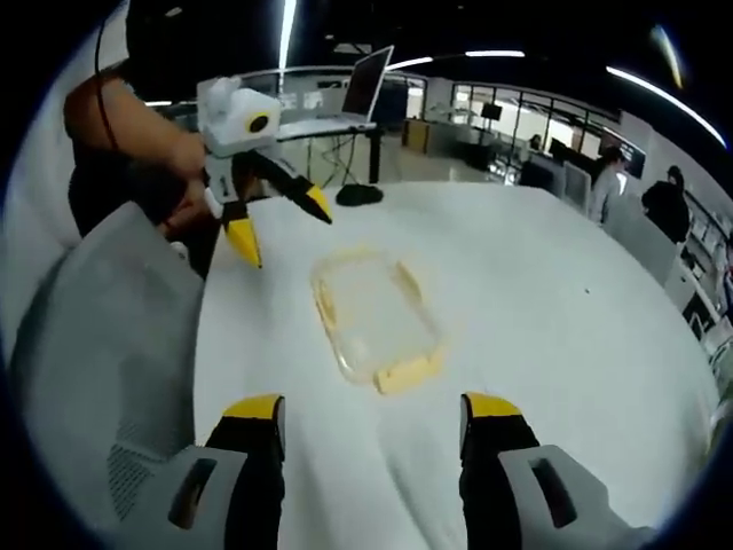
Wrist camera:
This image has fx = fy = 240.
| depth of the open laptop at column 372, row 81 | 49.4 centimetres |
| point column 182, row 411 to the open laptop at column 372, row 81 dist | 77.9 centimetres |
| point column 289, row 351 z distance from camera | 22.2 centimetres |
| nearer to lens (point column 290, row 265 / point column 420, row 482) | Point column 420, row 482 |
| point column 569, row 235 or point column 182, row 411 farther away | Point column 569, row 235 |
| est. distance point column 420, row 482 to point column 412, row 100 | 604.6 centimetres |
